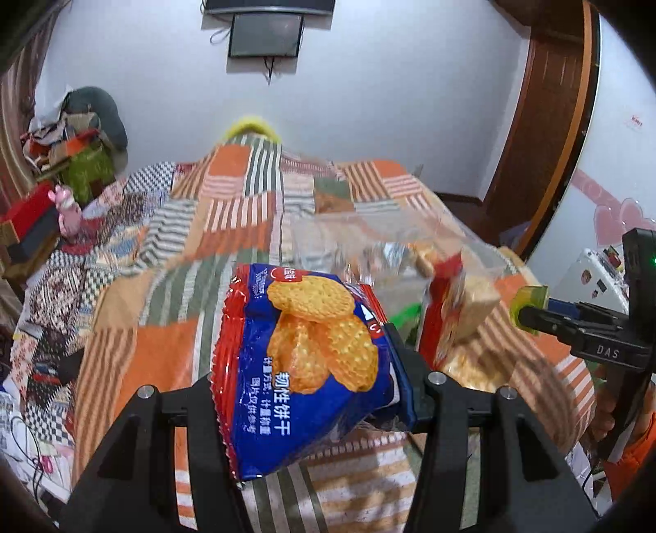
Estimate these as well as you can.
What depth does the camera see the spot at pixel [174, 89] at?
Answer:
997 mm.
Find a patchwork blanket. Give the pixel, then the depth in mm.
Answer:
[164, 295], 304 mm
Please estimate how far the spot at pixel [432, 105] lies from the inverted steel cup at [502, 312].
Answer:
No inverted steel cup in view, so I can't say.
